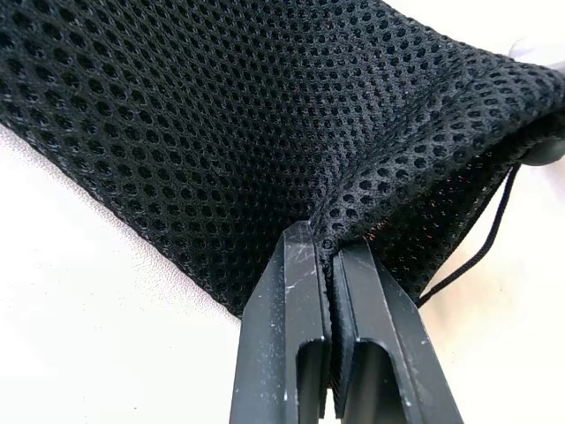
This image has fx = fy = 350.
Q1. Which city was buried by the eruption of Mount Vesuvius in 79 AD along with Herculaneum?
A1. Pompeii

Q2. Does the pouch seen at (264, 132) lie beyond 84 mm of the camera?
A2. Yes

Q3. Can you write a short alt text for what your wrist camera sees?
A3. A gripper pinches a piece of black mesh fabric above a pale surface.

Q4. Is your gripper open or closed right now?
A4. Closed on some fabric

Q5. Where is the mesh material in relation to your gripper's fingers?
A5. Part of the mesh is pinched between the two fingers, and the rest spreads out beyond them.

